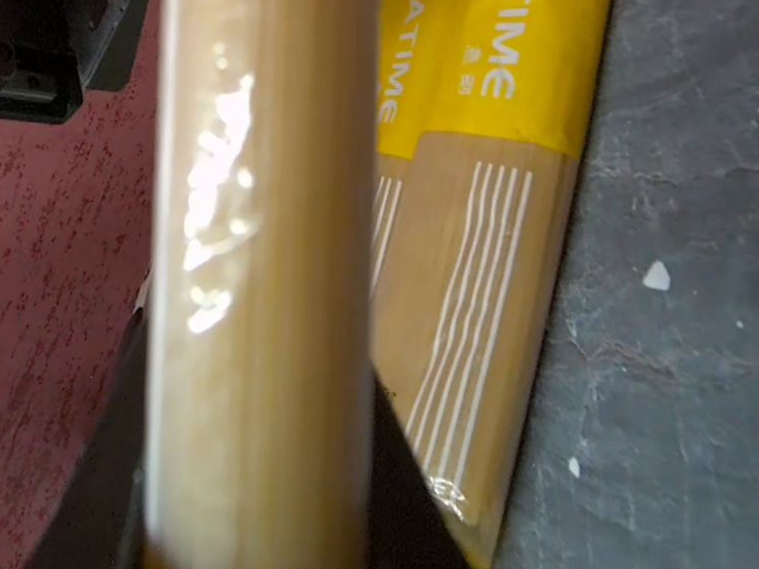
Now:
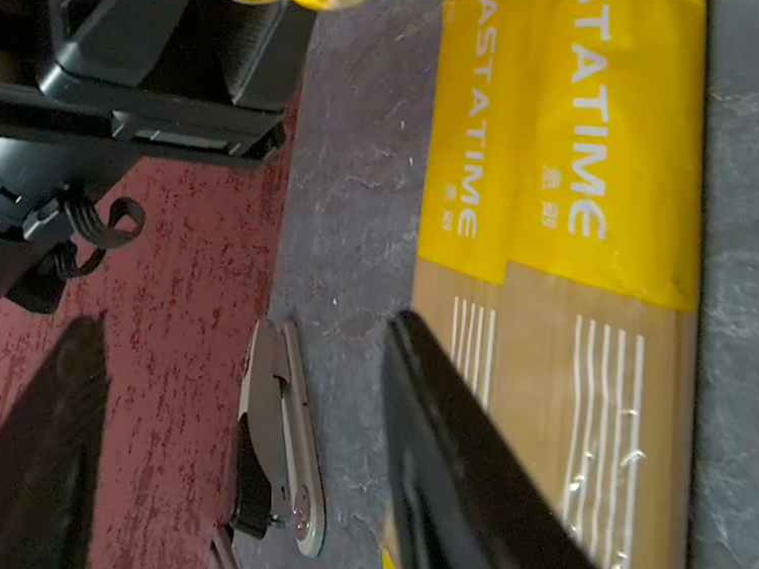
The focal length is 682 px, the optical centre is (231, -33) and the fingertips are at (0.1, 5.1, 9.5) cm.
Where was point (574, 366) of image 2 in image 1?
[467, 203]
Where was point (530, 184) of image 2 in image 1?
[452, 64]
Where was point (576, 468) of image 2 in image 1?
[457, 283]
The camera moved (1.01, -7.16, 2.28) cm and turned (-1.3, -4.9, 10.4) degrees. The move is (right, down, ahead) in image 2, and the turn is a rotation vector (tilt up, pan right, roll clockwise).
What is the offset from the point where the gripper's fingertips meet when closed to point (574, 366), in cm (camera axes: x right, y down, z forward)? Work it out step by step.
Same point in image 1: (467, 203)
Lens distortion: small
With the camera's turn undone = (467, 203) rotated by (1.3, 4.9, -10.4) degrees = (571, 141)
Shift in y = 141 − 366 = -225 px
Pixels from centre = 141 − (-33) = 174 px
Depth = (focal length × move down − pixels from centre × move ahead) / shift = (682 × (-7.16) − 174 × 2.28) / (-225) = (-4883.12 − 396.72) / (-225) = -5279.84 / (-225) = 23.5 cm
Right of the camera ≈ 11.8 cm
Down from the camera ≈ 12.9 cm
From the fingertips = (right, down, depth) − fingertips = (11.8, 12.9, 23.5) − (0.1, 5.1, 9.5) = (11.7, 7.8, 14.0) cm
Would closing now pinch that exact spot? no
